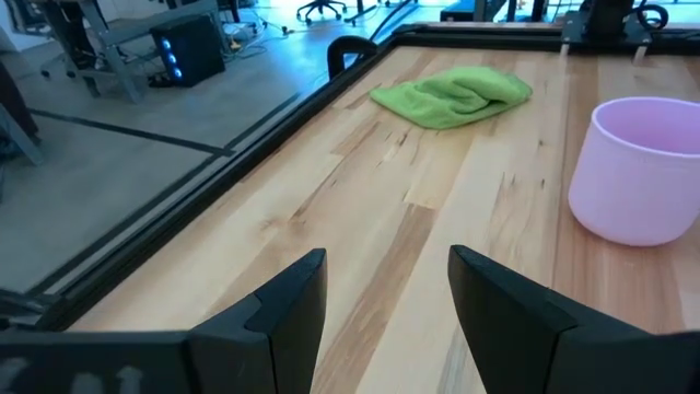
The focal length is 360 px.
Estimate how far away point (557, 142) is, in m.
0.399
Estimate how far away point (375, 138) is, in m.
0.450
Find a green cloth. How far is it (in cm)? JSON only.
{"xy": [461, 96], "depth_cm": 43.8}
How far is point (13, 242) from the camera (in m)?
1.714
